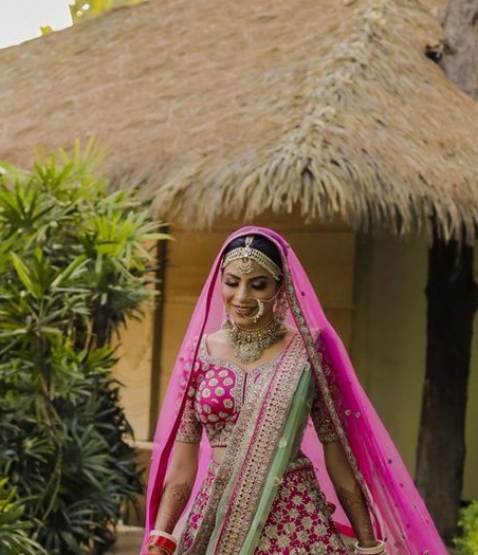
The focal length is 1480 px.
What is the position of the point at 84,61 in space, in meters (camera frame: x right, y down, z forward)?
(-1.39, -1.93, 13.37)

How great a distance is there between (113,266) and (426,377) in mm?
2376

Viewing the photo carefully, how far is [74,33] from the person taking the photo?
47.8 ft

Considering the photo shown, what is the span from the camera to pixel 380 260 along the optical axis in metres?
11.8

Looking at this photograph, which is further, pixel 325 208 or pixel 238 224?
pixel 238 224

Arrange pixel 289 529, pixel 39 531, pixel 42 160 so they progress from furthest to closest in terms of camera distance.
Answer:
1. pixel 42 160
2. pixel 39 531
3. pixel 289 529

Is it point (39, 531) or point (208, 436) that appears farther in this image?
point (39, 531)

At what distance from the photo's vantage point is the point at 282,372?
4.13 metres

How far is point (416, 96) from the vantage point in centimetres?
1008

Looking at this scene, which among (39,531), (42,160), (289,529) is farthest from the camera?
(42,160)

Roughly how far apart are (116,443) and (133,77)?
3.57m

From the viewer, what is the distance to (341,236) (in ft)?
37.6

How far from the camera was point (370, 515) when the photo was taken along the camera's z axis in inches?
166

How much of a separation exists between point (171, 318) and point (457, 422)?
2.88m

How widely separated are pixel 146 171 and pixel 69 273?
2.15 m

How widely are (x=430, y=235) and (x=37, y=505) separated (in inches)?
118

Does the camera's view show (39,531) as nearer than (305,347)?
No

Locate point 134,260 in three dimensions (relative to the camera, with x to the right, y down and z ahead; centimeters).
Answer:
(-67, -11, 955)

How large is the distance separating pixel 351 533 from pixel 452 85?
6853 mm

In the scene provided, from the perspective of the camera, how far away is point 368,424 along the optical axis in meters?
4.21

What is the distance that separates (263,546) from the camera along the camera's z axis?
399 centimetres

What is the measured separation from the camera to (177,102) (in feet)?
36.9

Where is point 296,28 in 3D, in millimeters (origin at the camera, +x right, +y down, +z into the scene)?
(442, -1919, 11542)
